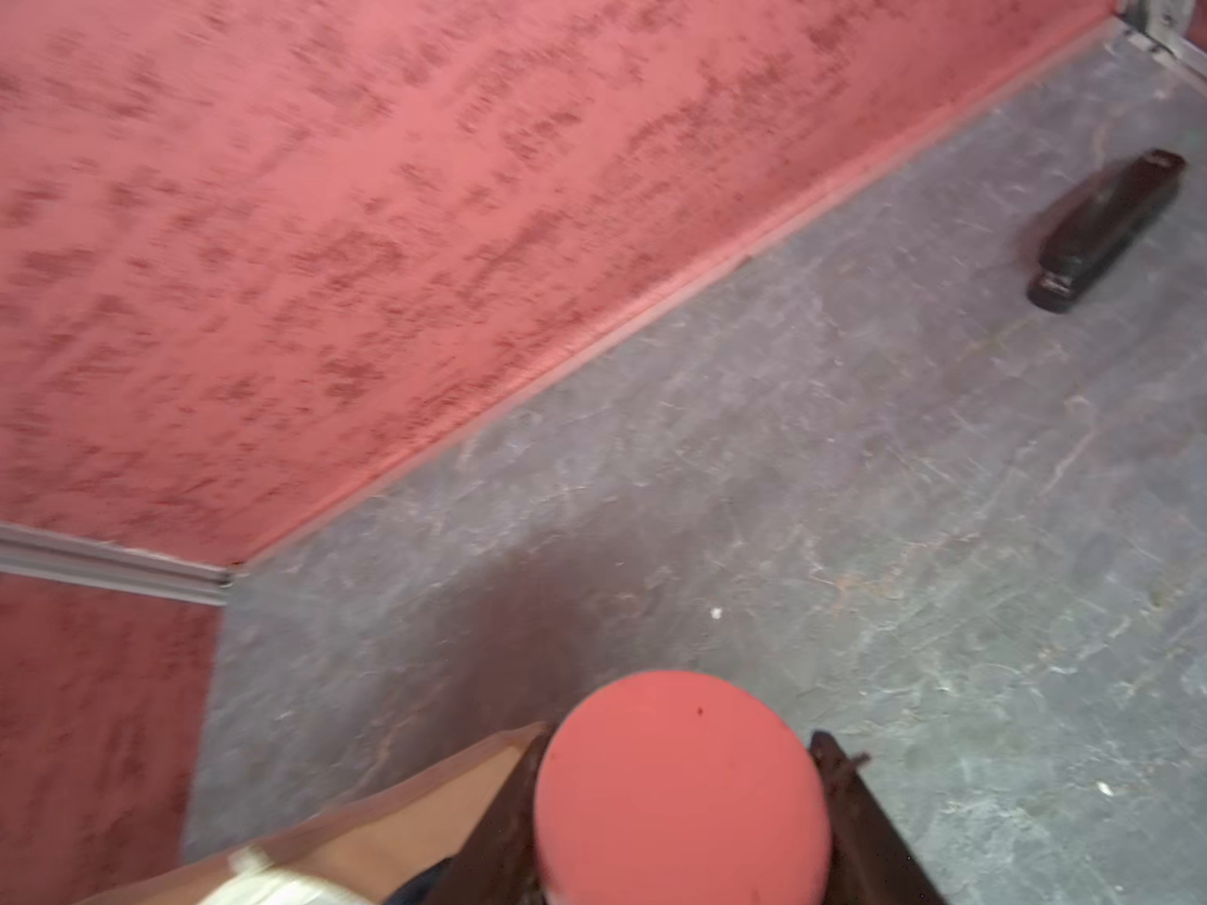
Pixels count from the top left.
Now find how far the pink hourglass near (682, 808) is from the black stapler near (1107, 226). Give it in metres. 0.422
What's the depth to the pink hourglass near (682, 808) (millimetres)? 74
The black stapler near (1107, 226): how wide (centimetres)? 4.2
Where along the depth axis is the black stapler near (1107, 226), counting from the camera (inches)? 13.3
